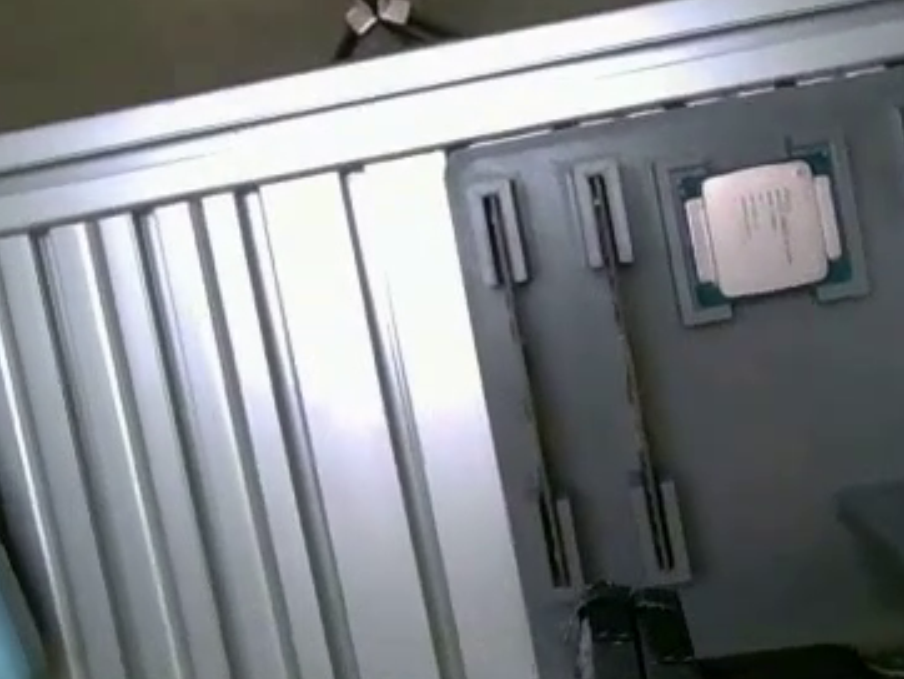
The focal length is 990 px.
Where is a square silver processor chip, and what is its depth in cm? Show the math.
Position in the image: (765, 223)
Edge pixels: (693, 241), (838, 217)
Span in pixels = √((838 − 693)² + (241 − 217)²) = 147 px
True span ≈ 4.9 cm
Distance = focal length × true span ÷ span in pixels = 990 × 4.9 ÷ 147 = 33.0 cm
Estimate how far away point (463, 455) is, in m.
0.36
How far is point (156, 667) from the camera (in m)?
0.37
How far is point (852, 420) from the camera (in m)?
0.34
